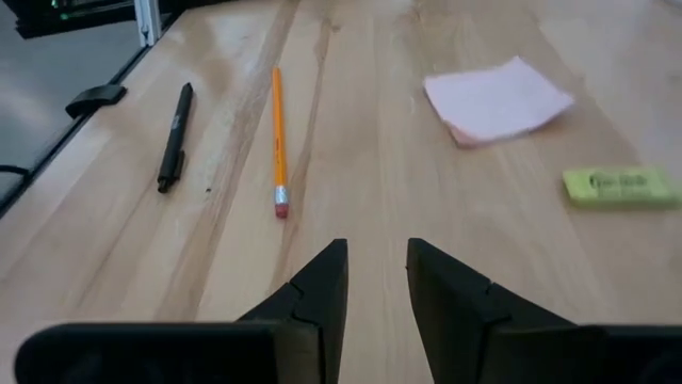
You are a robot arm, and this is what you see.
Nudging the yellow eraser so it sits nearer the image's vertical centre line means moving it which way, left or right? Left
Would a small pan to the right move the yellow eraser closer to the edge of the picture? No
